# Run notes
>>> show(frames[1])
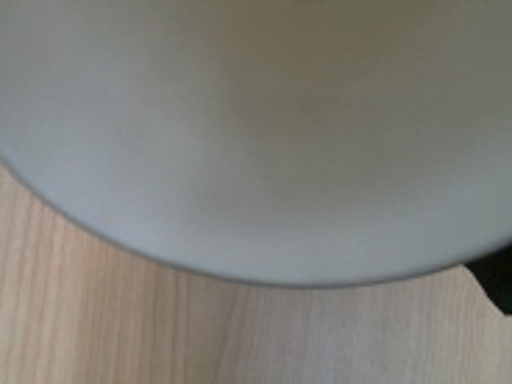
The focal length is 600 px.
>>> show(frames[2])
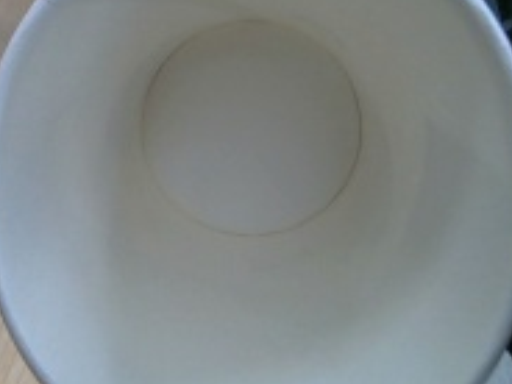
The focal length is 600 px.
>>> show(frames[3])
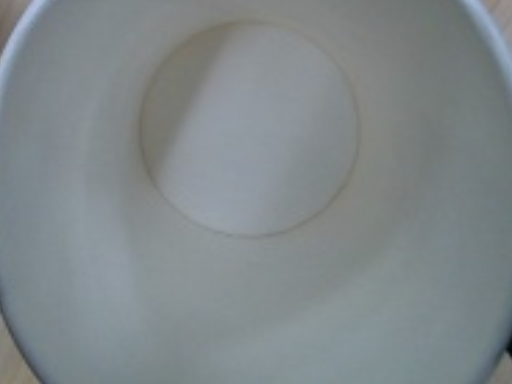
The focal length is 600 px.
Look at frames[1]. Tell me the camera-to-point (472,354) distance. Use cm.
about 23.1 centimetres

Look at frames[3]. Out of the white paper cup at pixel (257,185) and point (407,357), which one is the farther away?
the white paper cup at pixel (257,185)

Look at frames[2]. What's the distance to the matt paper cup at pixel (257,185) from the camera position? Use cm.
about 12.7 centimetres

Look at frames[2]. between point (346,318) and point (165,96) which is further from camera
point (165,96)

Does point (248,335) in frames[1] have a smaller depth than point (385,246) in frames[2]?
no

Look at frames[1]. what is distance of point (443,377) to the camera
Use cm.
about 22.7 centimetres

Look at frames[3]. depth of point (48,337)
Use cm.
about 8.0 centimetres

